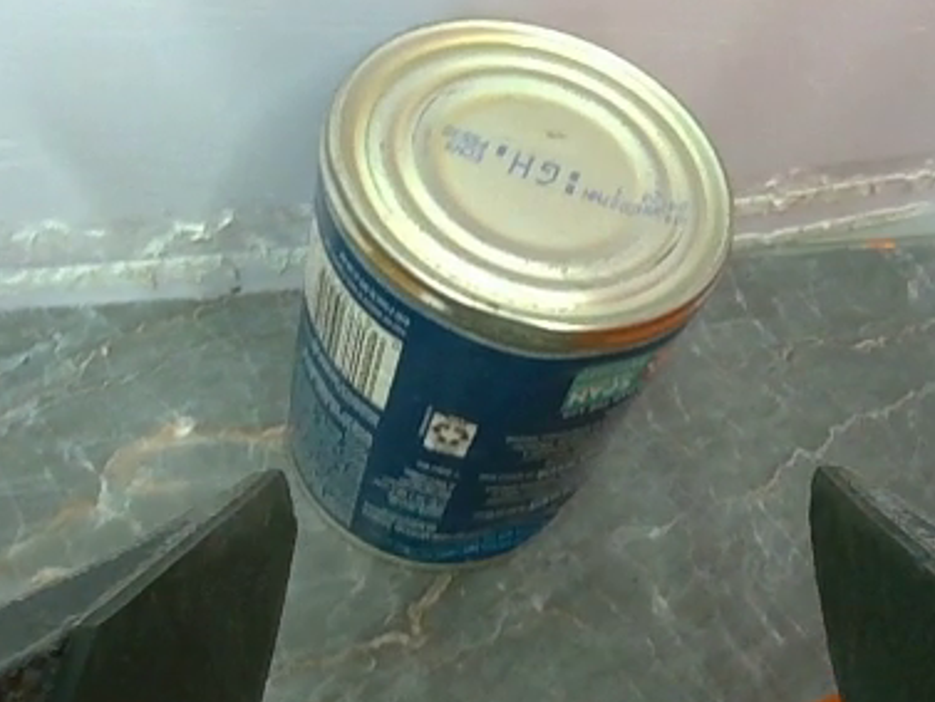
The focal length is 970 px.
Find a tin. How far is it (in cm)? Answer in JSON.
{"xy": [524, 224], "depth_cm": 18.3}
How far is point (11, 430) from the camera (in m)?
0.243
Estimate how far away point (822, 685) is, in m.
0.270
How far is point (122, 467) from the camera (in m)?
0.246
